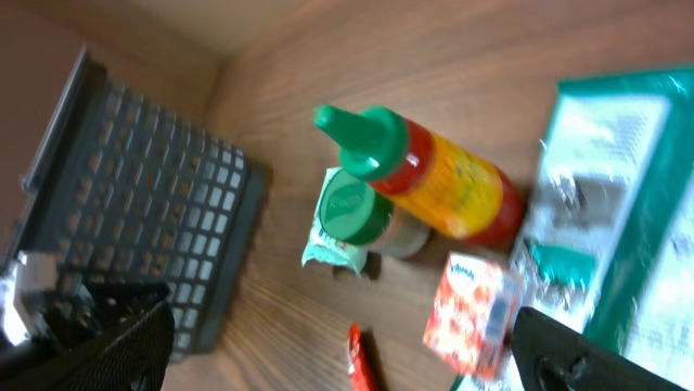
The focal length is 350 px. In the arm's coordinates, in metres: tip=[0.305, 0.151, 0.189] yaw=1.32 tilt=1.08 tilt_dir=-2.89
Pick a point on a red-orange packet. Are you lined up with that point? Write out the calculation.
Red-orange packet: pixel (360, 370)
Going straight down, the gripper lands at: (553, 349)
Gap right in the image ≈ -0.160 m
Gap up in the image ≈ -0.013 m
Image right, in the arm's axes = (cos(yaw), sin(yaw)) = (cos(1.32), sin(1.32)) = (0.248, 0.969)
Image up, in the arm's axes = (-sin(yaw), cos(yaw)) = (-0.969, 0.248)
Move = gap right * image right + gap up * image up = -0.160 * (0.248, 0.969) + (-0.013) * (-0.969, 0.248) = (-0.027, -0.158) m
New position = tip + move = (0.305, 0.151) + (-0.027, -0.158) = (0.278, -0.007) m
Length of the move = sqrt((-0.027)^2 + (-0.158)^2) = 0.160 m
Lined up (within 0.02 m)? 0.160 >= 0.02, so no
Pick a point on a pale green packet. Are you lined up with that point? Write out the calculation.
Pale green packet: pixel (326, 250)
Going straight down, the gripper lands at: (553, 349)
Gap right in the image ≈ -0.183 m
Gap up in the image ≈ 0.098 m
Image right, in the arm's axes = (cos(yaw), sin(yaw)) = (cos(1.32), sin(1.32)) = (0.248, 0.969)
Image up, in the arm's axes = (-sin(yaw), cos(yaw)) = (-0.969, 0.248)
Move = gap right * image right + gap up * image up = -0.183 * (0.248, 0.969) + 0.098 * (-0.969, 0.248) = (-0.140, -0.153) m
New position = tip + move = (0.305, 0.151) + (-0.140, -0.153) = (0.165, -0.002) m
Length of the move = sqrt((-0.140)^2 + (-0.153)^2) = 0.207 m
Lined up (within 0.02 m)? 0.207 >= 0.02, so no
